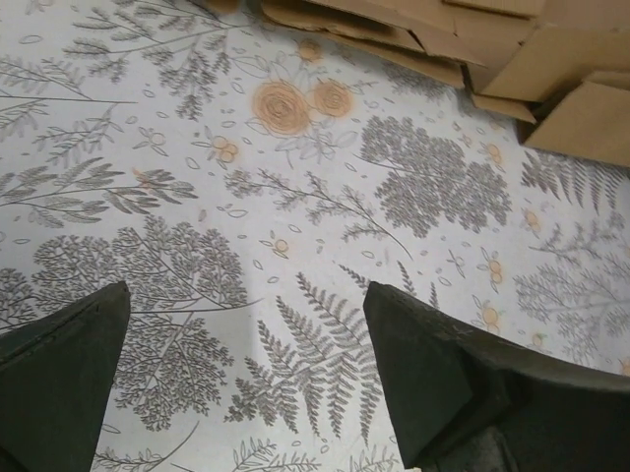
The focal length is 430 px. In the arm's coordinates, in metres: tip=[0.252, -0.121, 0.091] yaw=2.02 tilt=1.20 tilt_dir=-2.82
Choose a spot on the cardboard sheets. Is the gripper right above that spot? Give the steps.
Cardboard sheets: pixel (582, 68)
Where the gripper would land: (198, 320)
Error right in the image ~ 0.256 m
Error up in the image ~ 0.181 m
Image right, in the arm's axes = (cos(yaw), sin(yaw)) = (cos(2.02), sin(2.02)) = (-0.434, 0.901)
Image up, in the arm's axes = (-sin(yaw), cos(yaw)) = (-0.901, -0.434)
Move = error right * image right + error up * image up = 0.256 * (-0.434, 0.901) + 0.181 * (-0.901, -0.434) = (-0.274, 0.152) m
Target = tip + move = (0.252, -0.121) + (-0.274, 0.152) = (-0.022, 0.031) m
Length of the move = sqrt((-0.274)**2 + 0.152**2) = 0.313 m
Lined up (within 0.02 m)? 0.313 >= 0.02, so no
